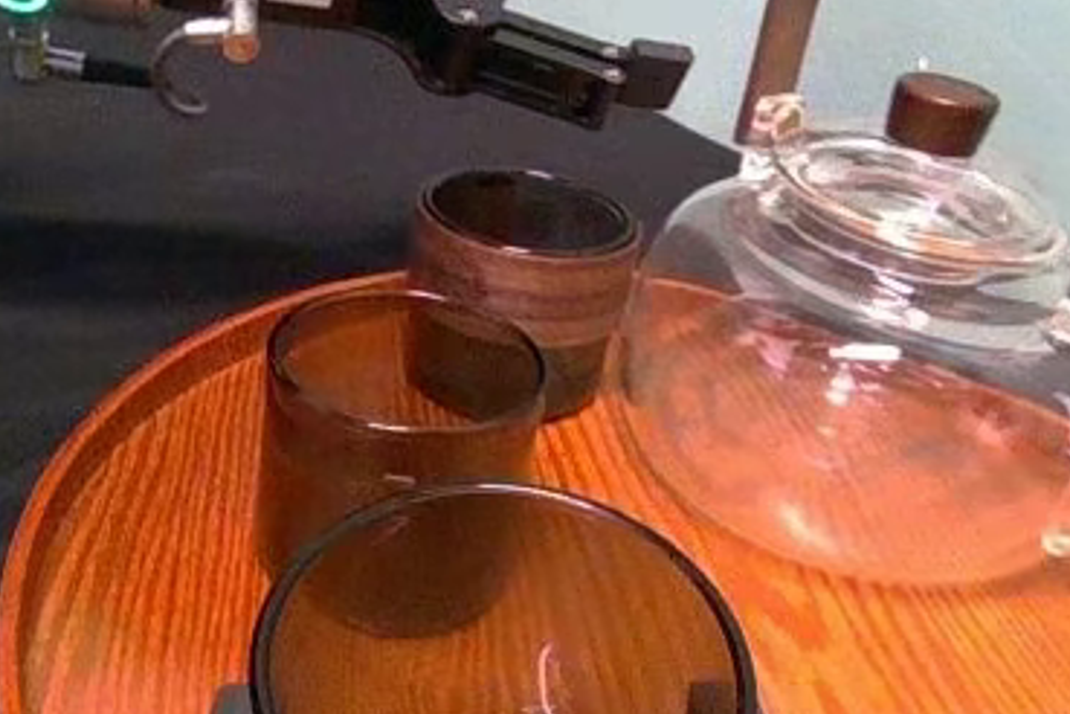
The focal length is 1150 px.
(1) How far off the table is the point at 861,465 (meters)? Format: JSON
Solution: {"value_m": 0.039}
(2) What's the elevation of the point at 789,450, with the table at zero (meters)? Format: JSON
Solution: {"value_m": 0.036}
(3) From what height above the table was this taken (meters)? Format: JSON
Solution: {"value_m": 0.194}
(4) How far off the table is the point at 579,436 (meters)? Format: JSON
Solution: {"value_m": 0.000}
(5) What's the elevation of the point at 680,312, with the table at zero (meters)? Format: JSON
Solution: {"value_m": 0.055}
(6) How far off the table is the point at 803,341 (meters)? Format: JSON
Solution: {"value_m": 0.063}
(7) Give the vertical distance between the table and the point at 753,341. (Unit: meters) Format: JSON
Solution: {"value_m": 0.058}
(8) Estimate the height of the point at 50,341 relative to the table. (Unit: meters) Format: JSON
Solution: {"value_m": 0.000}
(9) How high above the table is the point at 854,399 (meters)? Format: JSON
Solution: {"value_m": 0.054}
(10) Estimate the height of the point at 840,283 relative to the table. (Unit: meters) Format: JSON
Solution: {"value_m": 0.077}
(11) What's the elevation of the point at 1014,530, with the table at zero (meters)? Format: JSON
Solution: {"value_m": 0.031}
